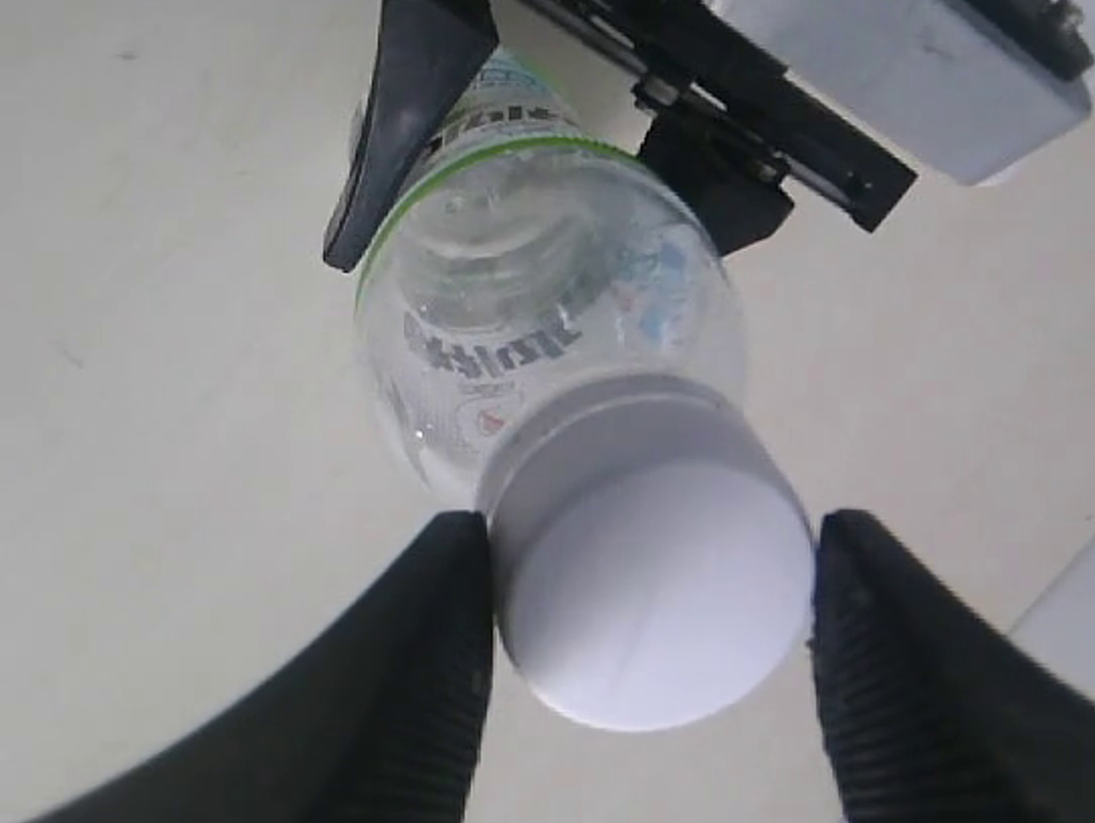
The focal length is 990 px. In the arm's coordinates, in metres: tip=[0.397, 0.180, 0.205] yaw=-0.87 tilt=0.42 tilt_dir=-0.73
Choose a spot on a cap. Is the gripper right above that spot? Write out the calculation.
Cap: pixel (647, 601)
Spot straight below the gripper: (656, 589)
Offset right in the picture ~ -0.006 m
Offset up in the picture ~ 0.005 m
Picture right, in the arm's axes = (cos(yaw), sin(yaw)) = (cos(-0.87), sin(-0.87)) = (0.645, -0.764)
Picture up, in the arm's axes = (-sin(yaw), cos(yaw)) = (0.764, 0.645)
Move = offset right * picture right + offset up * picture up = -0.006 * (0.645, -0.764) + 0.005 * (0.764, 0.645) = (0.000, 0.008) m
Target = tip + move = (0.397, 0.180) + (0.000, 0.008) = (0.397, 0.188) m
Distance to move = sqrt(0.000**2 + 0.008**2) = 0.008 m
Lined up (within 0.02 m)? 0.008 < 0.02, so yes
